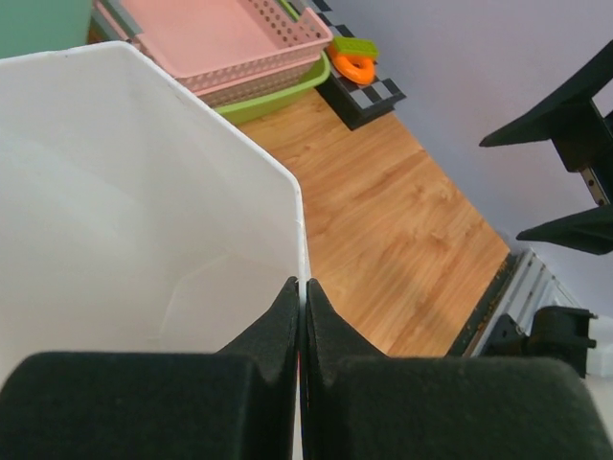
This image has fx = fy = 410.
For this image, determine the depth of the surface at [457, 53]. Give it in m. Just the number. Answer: 0.746
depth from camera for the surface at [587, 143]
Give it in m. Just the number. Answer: 0.353
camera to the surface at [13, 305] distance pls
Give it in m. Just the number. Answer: 0.193
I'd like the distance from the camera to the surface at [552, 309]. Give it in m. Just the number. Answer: 0.554
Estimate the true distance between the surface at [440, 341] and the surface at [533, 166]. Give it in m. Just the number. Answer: 0.389
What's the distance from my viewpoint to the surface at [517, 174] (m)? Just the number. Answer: 0.777
